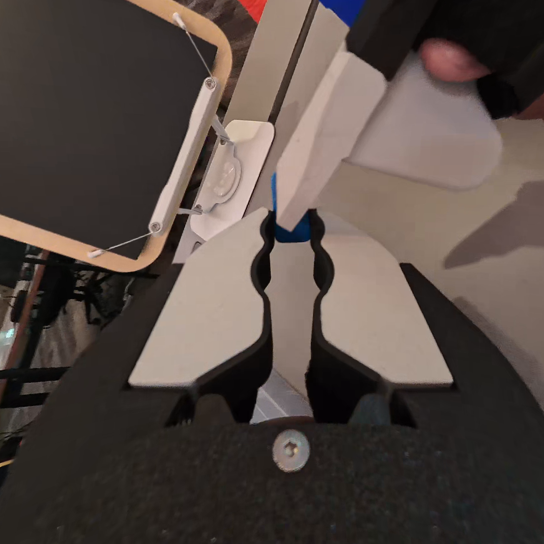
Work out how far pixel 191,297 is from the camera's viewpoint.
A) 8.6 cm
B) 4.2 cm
A) 8.6 cm
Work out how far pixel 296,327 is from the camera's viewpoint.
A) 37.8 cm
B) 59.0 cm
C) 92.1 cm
A) 37.8 cm
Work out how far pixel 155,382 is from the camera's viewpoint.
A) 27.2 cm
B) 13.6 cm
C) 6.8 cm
C) 6.8 cm
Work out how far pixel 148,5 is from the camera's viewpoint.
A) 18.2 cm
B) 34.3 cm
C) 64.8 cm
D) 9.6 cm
B) 34.3 cm
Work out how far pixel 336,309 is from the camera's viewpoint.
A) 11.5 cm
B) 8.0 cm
B) 8.0 cm
